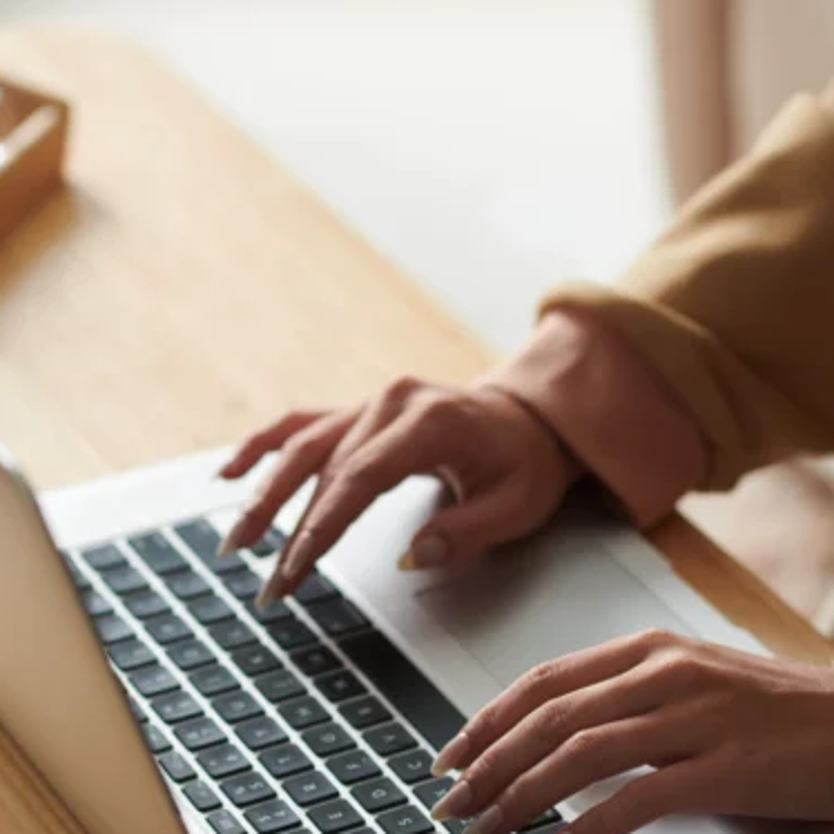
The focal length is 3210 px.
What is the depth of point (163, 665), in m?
1.337
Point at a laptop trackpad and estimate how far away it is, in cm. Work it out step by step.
Pixel: (542, 603)
Edge pixels: (429, 614), (656, 596)
Apparent size = √((656 − 429)² + (614 − 596)²) = 228 px
Actual size ≈ 9.7 cm
Distance = focal length × actual size ÷ apparent size = 3210 × 9.7 ÷ 228 = 136.6 cm
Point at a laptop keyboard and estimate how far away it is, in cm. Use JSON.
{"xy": [308, 748], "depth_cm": 128.5}
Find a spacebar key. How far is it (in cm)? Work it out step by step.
Pixel: (404, 687)
Edge pixels: (351, 636), (453, 736)
Apparent size = √((453 − 351)² + (736 − 636)²) = 143 px
Actual size ≈ 5.9 cm
Distance = focal length × actual size ÷ apparent size = 3210 × 5.9 ÷ 143 = 132.4 cm
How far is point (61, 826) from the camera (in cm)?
125.9
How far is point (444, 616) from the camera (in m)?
1.371
